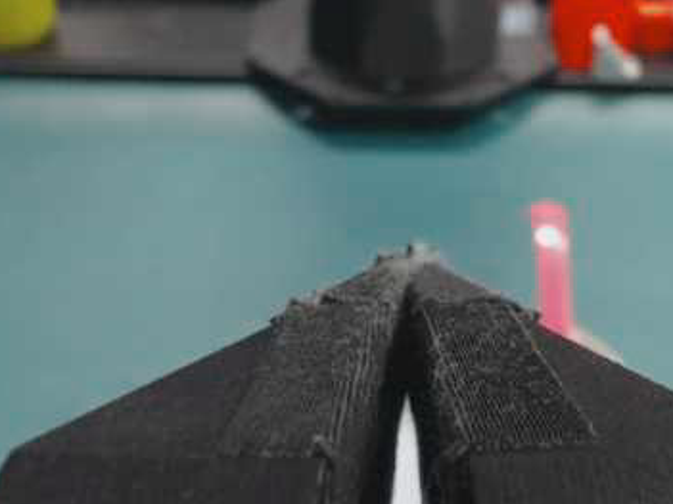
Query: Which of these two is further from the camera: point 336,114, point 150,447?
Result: Point 336,114.
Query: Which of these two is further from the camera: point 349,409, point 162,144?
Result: Point 162,144.
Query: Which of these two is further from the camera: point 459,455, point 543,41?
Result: Point 543,41.
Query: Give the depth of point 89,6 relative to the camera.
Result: 92.8 cm.
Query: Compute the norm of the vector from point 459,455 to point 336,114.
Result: 70.7 cm.
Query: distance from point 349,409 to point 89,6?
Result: 89.1 cm.
